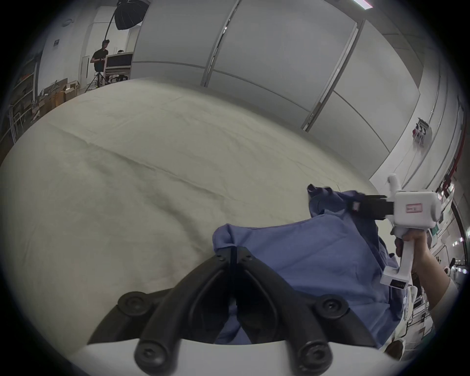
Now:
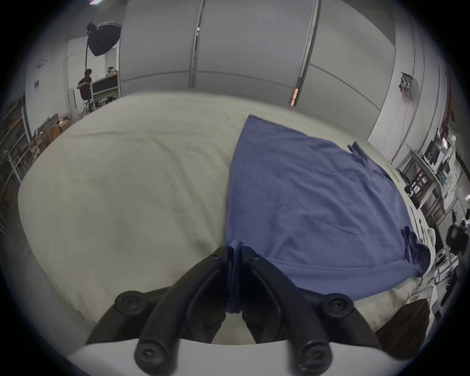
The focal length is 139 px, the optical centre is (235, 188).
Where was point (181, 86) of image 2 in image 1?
[193, 82]
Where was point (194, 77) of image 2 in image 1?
[209, 75]
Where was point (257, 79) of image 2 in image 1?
[275, 94]
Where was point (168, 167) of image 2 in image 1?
[129, 251]
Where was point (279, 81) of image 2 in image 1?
[298, 101]
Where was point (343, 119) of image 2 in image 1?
[352, 155]
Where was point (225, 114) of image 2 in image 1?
[234, 140]
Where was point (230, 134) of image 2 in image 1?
[238, 187]
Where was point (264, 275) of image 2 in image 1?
on the gripper
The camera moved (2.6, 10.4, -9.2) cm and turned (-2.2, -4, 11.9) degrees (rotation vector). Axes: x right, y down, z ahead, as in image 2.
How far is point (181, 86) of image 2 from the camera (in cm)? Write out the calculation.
Same point in image 1: (193, 82)
Lens distortion: too large to triangulate
Depth ~ 106.6 cm
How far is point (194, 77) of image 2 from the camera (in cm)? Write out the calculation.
Same point in image 1: (209, 75)
Lens distortion: too large to triangulate
Depth ~ 101.3 cm
